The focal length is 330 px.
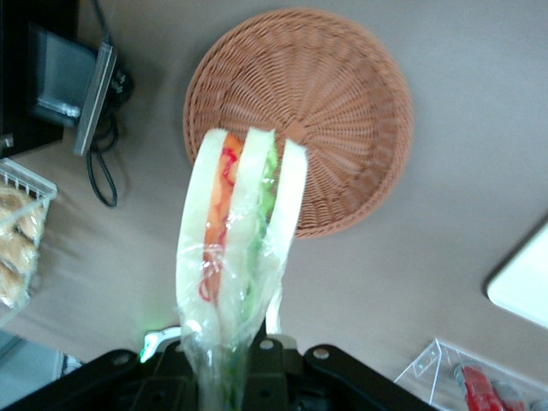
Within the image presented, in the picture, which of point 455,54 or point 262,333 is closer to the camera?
point 262,333

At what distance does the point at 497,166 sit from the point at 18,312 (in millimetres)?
986

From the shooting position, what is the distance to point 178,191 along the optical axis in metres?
0.56

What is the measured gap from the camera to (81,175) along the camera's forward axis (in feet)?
1.88

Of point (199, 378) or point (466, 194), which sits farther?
point (466, 194)

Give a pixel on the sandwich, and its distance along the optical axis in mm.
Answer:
[241, 244], 132 mm

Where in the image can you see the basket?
(334, 103)

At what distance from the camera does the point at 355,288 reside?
0.58 meters

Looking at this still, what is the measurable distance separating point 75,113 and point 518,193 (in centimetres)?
64.0

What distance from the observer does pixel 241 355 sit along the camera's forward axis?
0.372 ft

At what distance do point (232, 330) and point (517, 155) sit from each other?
48.8cm

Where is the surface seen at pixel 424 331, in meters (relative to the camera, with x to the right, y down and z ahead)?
(0.270, 0.222, 0.602)

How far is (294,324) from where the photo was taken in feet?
2.11

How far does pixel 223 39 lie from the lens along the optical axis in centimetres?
39.3

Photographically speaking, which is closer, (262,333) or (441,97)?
(262,333)

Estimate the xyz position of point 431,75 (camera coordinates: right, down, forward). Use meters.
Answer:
(0.198, -0.171, 0.420)

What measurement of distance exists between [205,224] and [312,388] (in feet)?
0.23

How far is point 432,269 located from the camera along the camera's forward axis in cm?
54.3

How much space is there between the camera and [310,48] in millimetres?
420
